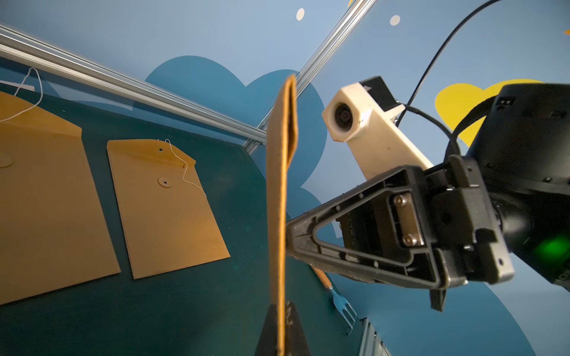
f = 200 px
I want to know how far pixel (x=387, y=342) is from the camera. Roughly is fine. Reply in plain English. The camera depth at pixel (x=387, y=342) is 0.60 metres.
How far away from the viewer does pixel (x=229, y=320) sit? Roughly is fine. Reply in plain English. The range from the camera to pixel (x=229, y=320) is 0.32 metres.
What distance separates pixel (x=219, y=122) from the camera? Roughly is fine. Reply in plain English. The image puts pixel (x=219, y=122) at a depth of 0.57 metres.
